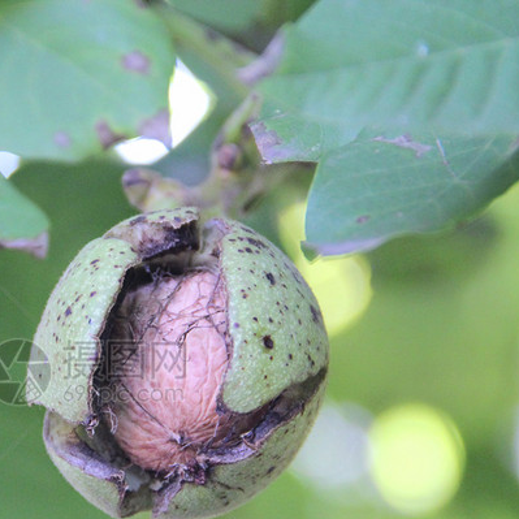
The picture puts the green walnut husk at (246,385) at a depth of 6.9 inches.
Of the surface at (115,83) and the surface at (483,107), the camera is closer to the surface at (483,107).
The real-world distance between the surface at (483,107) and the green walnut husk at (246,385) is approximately 1.9 inches.
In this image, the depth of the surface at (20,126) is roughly 7.8 inches.
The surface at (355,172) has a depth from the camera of 7.1 inches.
